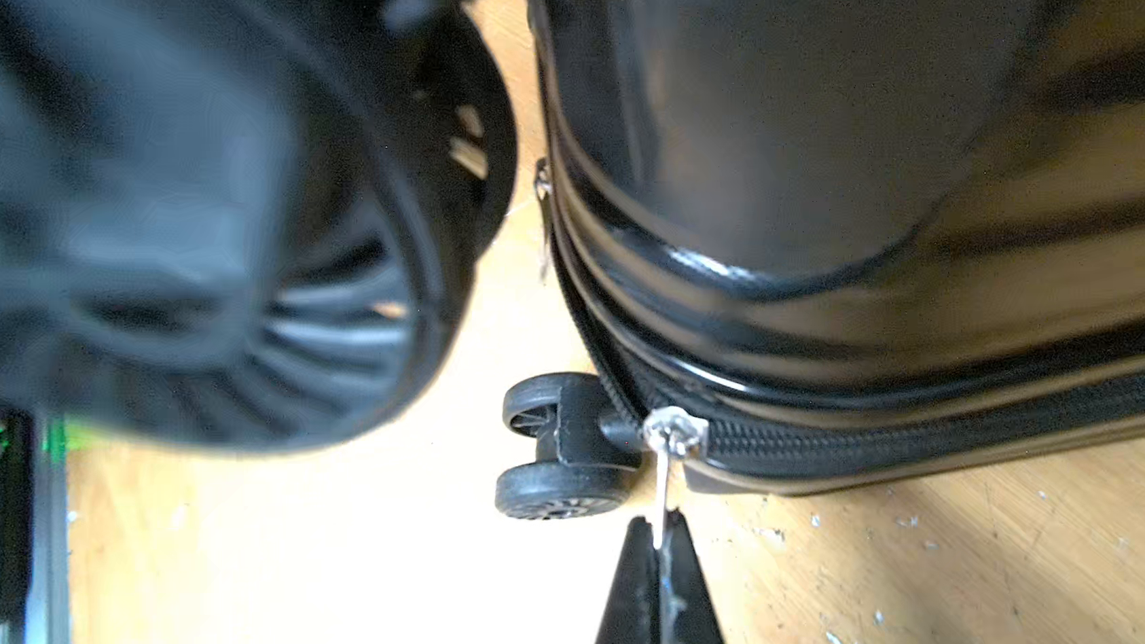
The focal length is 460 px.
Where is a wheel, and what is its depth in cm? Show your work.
Pixel: (542, 491)
Edge pixels: (496, 490), (630, 490)
Size in pixels = 630 - 496 = 134 px
True size ~ 4.7 cm
Depth = focal length * true size / size in pixels = 460 * 4.7 / 134 = 16.1 cm
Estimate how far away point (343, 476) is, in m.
0.226
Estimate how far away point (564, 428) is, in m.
0.157
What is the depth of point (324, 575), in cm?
20.4
